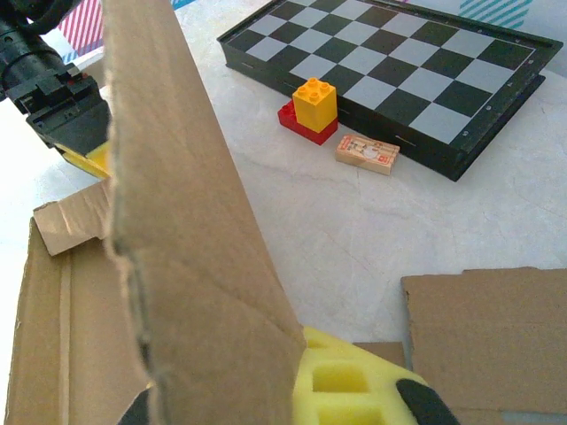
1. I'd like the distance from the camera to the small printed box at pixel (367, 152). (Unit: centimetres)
approx. 35.3cm
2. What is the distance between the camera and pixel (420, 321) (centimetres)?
approx. 26.4cm
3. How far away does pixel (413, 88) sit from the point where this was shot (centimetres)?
approx. 35.3cm
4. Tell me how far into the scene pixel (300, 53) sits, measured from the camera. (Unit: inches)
approx. 16.6in
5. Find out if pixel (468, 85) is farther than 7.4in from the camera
yes
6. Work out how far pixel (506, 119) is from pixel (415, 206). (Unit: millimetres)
approx. 141mm
